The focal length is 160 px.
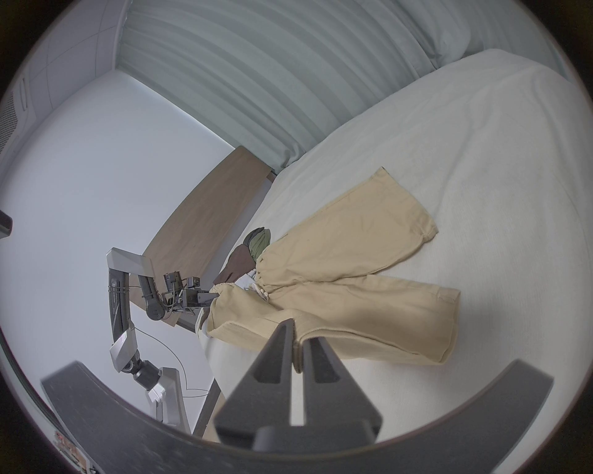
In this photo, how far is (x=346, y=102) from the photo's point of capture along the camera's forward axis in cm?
82.3

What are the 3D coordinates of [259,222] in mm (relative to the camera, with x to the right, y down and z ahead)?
(-216, -93, 938)

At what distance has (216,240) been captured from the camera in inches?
41.29

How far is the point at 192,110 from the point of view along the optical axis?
1054 millimetres

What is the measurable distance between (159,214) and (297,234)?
107.3 cm

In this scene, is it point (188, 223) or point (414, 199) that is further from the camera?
point (188, 223)

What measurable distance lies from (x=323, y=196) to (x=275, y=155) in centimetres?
104.2

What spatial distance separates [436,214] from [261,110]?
1.368m

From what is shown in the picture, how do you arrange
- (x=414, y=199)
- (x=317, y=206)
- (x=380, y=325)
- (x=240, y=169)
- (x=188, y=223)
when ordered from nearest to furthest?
(x=380, y=325) < (x=414, y=199) < (x=317, y=206) < (x=188, y=223) < (x=240, y=169)

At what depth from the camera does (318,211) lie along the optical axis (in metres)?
0.449

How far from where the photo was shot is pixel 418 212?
20.2cm

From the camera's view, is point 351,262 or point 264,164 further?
point 264,164

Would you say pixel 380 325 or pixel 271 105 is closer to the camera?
pixel 380 325

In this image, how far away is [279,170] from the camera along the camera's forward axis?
4.696 ft

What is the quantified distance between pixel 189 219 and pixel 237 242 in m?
0.389

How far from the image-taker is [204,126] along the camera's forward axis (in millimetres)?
1202

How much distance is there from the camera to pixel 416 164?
268 millimetres

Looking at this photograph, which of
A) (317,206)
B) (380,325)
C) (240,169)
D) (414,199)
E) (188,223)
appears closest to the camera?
(380,325)

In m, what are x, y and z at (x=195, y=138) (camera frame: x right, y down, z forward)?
(-0.893, -0.888, 1.140)

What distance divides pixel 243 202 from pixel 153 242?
720mm

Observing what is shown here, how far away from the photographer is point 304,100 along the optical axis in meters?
0.893

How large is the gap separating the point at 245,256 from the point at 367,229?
49.8 cm

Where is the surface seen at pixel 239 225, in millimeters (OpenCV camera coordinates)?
(-430, -93, 1182)
